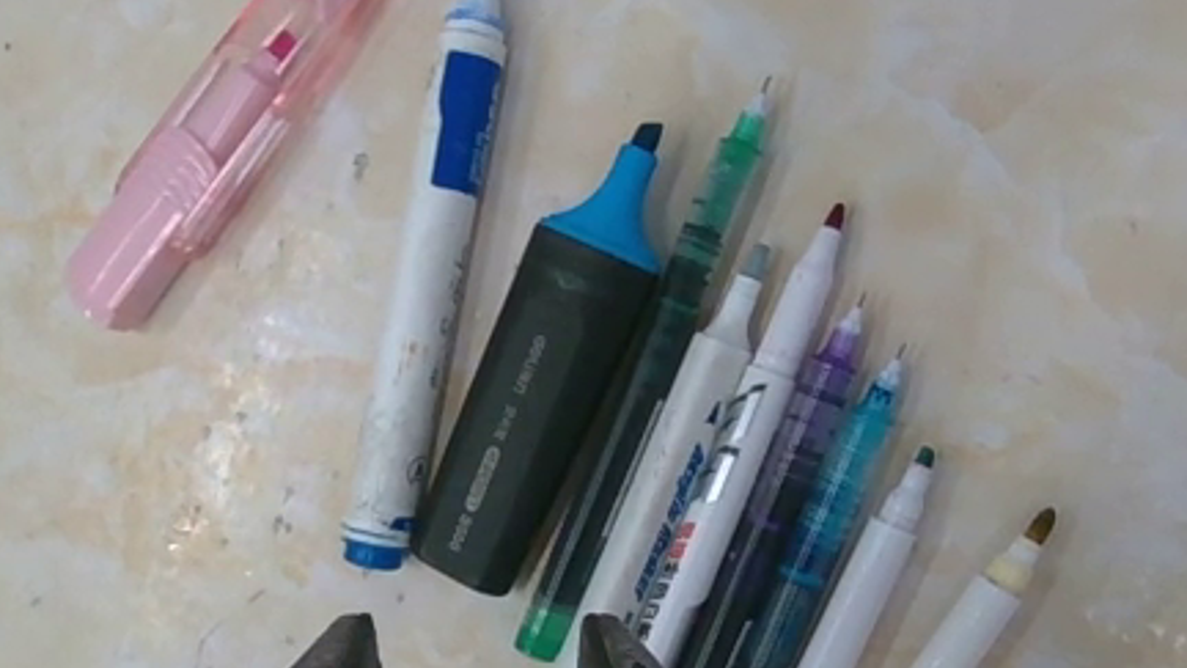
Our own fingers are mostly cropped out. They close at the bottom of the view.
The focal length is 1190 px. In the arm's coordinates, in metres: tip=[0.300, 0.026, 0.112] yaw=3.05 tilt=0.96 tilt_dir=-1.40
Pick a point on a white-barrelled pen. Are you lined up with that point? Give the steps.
White-barrelled pen: pixel (968, 633)
Spot straight below the gripper: (658, 597)
Gap right in the picture ≈ 0.060 m
Gap up in the picture ≈ -0.005 m
Picture right, in the arm's axes = (cos(yaw), sin(yaw)) = (cos(3.05), sin(3.05)) = (-0.996, 0.091)
Picture up, in the arm's axes = (-sin(yaw), cos(yaw)) = (-0.091, -0.996)
Move = gap right · picture right + gap up · picture up = 0.060 · (-0.996, 0.091) + (-0.005) · (-0.091, -0.996) = (-0.059, 0.010) m
New position = tip + move = (0.300, 0.026) + (-0.059, 0.010) = (0.241, 0.036) m
Distance to move = √((-0.059)² + 0.010²) = 0.060 m
Lined up (within 0.02 m)? 0.060 ≥ 0.02, so no
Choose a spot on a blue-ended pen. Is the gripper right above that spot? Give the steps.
Blue-ended pen: pixel (814, 551)
Spot straight below the gripper: (658, 597)
Gap right in the picture ≈ 0.032 m
Gap up in the picture ≈ 0.010 m
Picture right, in the arm's axes = (cos(yaw), sin(yaw)) = (cos(3.05), sin(3.05)) = (-0.996, 0.091)
Picture up, in the arm's axes = (-sin(yaw), cos(yaw)) = (-0.091, -0.996)
Move = gap right · picture right + gap up · picture up = 0.032 · (-0.996, 0.091) + 0.010 · (-0.091, -0.996) = (-0.033, -0.007) m
New position = tip + move = (0.300, 0.026) + (-0.033, -0.007) = (0.267, 0.019) m
Distance to move = √((-0.033)² + (-0.007)²) = 0.034 m
Lined up (within 0.02 m)? 0.034 ≥ 0.02, so no
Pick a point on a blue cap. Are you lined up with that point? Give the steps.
Blue cap: pixel (369, 553)
Spot straight below the gripper: (658, 597)
Gap right in the picture ≈ -0.059 m
Gap up in the picture ≈ 0.009 m
Picture right, in the arm's axes = (cos(yaw), sin(yaw)) = (cos(3.05), sin(3.05)) = (-0.996, 0.091)
Picture up, in the arm's axes = (-sin(yaw), cos(yaw)) = (-0.091, -0.996)
Move = gap right · picture right + gap up · picture up = -0.059 · (-0.996, 0.091) + 0.009 · (-0.091, -0.996) = (0.058, -0.014) m
New position = tip + move = (0.300, 0.026) + (0.058, -0.014) = (0.358, 0.012) m
Distance to move = √(0.058² + (-0.014)²) = 0.060 m
Lined up (within 0.02 m)? 0.060 ≥ 0.02, so no
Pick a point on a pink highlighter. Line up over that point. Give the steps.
Pink highlighter: pixel (273, 70)
Spot straight below the gripper: (658, 597)
Gap right in the picture ≈ -0.084 m
Gap up in the picture ≈ 0.116 m
Picture right, in the arm's axes = (cos(yaw), sin(yaw)) = (cos(3.05), sin(3.05)) = (-0.996, 0.091)
Picture up, in the arm's axes = (-sin(yaw), cos(yaw)) = (-0.091, -0.996)
Move = gap right · picture right + gap up · picture up = -0.084 · (-0.996, 0.091) + 0.116 · (-0.091, -0.996) = (0.073, -0.123) m
New position = tip + move = (0.300, 0.026) + (0.073, -0.123) = (0.373, -0.097) m
Distance to move = √(0.073² + (-0.123)²) = 0.143 m
Lined up before moving (within 0.02 m)? 0.143 ≥ 0.02, so no
